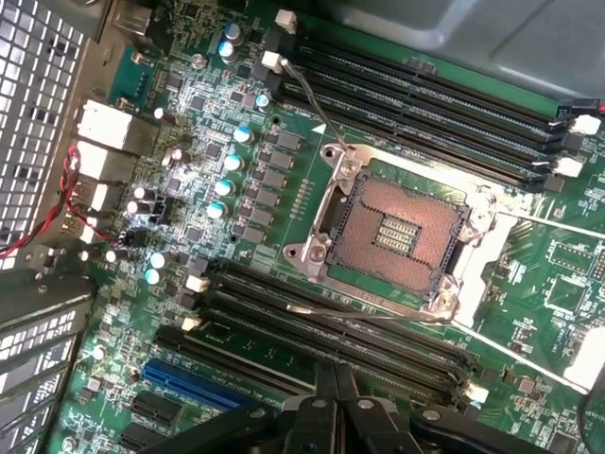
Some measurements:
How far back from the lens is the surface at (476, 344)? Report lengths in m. I'd say 0.195 m.
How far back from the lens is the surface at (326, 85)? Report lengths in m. I'd say 0.190 m.
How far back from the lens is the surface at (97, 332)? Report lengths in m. I'd say 0.211 m.
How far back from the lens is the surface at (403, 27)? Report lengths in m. I'd say 0.180 m.
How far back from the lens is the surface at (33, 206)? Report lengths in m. I'd say 0.169 m.
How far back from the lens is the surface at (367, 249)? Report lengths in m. I'd say 0.195 m.
